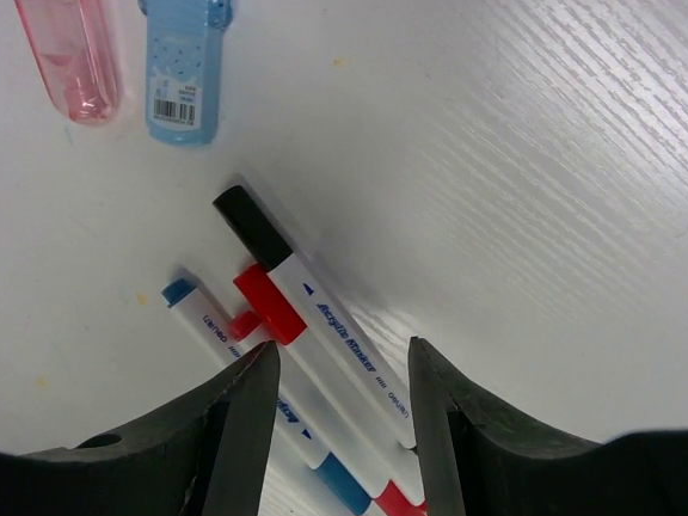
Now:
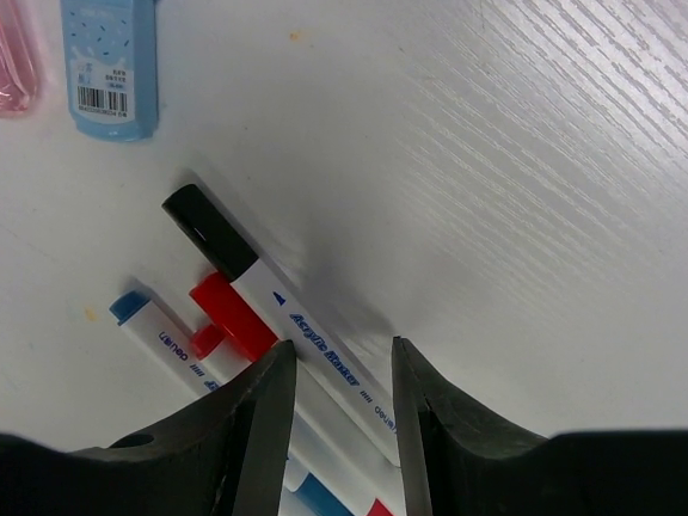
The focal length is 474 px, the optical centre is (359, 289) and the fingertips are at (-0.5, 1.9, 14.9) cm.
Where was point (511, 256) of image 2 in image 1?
[519, 256]
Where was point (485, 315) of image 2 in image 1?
[494, 310]
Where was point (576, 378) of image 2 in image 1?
[577, 371]
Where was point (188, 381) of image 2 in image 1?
[226, 361]
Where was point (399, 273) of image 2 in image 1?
[417, 269]
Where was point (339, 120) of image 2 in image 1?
[371, 133]
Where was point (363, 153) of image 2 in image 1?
[391, 162]
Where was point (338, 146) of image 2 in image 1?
[369, 156]
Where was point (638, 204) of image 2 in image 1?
[632, 214]
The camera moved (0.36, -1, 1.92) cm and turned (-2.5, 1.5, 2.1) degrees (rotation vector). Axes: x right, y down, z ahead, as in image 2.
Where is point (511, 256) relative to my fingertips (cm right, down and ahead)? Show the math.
Same point in image 1: (519, 256)
Lens distortion: small
Corrected for the turn = (519, 256) rotated by (2.5, -1.5, -2.1) degrees = (504, 230)
Parallax in y = 230 - 256 = -26 px
Pixels from centre = 230 - 289 = -59 px
Depth = (focal length * move down - pixels from centre * move ahead) / parallax = (474 * (-1) - (-59) * 1.92) / (-26) = (-474 - (-113.28)) / (-26) = -360.72 / (-26) = 13.9 cm
Right of the camera = (x - centre x) * depth / focal length = (511 - 359) * 13.9 / 474 = 4.5 cm
Down from the camera = (y - centre y) * depth / focal length = (256 - 289) * 13.9 / 474 = -1.0 cm
Offset = (right, down, depth) - fingertips = (4.5, -1.0, 13.9) - (-0.5, 1.9, 14.9) = (5.0, -2.9, -1.0) cm
Would the fingertips close on that exact spot? no
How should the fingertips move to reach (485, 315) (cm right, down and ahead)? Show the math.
Same point in image 1: (494, 310)
Lens distortion: small
Corrected for the turn = (494, 310) rotated by (2.5, -1.5, -2.1) degrees = (481, 285)
Parallax in y = 285 - 315 = -30 px
Pixels from centre = 285 - 289 = -4 px
Depth = (focal length * move down - pixels from centre * move ahead) / parallax = (474 * (-1) - (-4) * 1.92) / (-30) = (-474 - (-7.68)) / (-30) = -466.32 / (-30) = 15.5 cm
Right of the camera = (x - centre x) * depth / focal length = (485 - 359) * 15.5 / 474 = 4.1 cm
Down from the camera = (y - centre y) * depth / focal length = (315 - 289) * 15.5 / 474 = 0.9 cm
Offset = (right, down, depth) - fingertips = (4.1, 0.9, 15.5) - (-0.5, 1.9, 14.9) = (4.6, -1.0, 0.6) cm
Would the fingertips close on that exact spot? maybe
